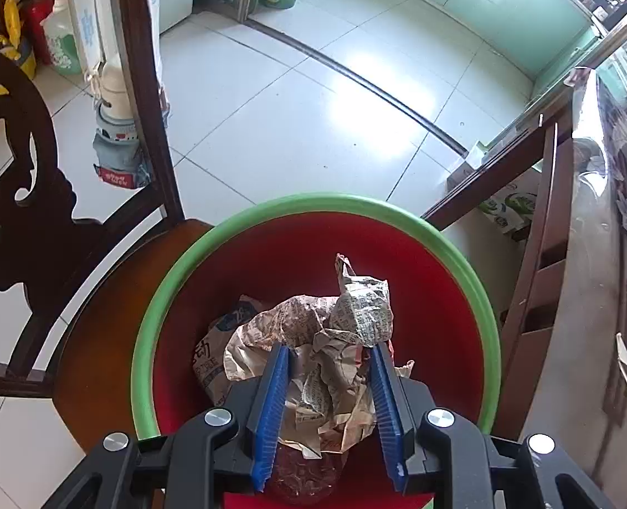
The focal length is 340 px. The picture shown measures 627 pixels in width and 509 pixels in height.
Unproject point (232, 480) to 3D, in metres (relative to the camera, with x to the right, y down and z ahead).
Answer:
(-0.019, 0.050, 0.063)

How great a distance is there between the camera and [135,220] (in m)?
0.393

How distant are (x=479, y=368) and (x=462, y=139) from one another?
1.338 meters

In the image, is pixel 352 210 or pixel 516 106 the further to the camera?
pixel 516 106

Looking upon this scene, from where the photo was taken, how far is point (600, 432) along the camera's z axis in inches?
5.40

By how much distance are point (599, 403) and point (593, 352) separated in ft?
0.117

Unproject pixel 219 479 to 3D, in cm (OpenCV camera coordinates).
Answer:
(-2.2, 5.0, 6.3)

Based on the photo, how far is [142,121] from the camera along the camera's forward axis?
0.291 m

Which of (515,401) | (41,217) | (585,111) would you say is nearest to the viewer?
(515,401)

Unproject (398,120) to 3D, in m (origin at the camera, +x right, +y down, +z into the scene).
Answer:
(0.329, -0.532, 1.242)

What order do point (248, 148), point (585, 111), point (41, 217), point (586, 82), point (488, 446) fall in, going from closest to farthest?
point (488, 446)
point (41, 217)
point (585, 111)
point (586, 82)
point (248, 148)

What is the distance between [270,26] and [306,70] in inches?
14.00

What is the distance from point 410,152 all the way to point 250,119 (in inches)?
23.02

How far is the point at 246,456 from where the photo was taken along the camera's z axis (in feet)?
0.224

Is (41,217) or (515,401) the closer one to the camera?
(515,401)

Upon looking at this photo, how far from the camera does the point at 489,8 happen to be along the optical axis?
163.5cm

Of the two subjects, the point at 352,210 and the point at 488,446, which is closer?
the point at 488,446

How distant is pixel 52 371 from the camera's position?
35.2cm

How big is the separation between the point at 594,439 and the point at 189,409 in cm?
29.4

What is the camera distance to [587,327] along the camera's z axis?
0.176 meters

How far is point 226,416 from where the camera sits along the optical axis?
7.7 cm

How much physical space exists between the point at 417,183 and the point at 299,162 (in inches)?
16.66

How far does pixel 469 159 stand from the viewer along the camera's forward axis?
109.2cm
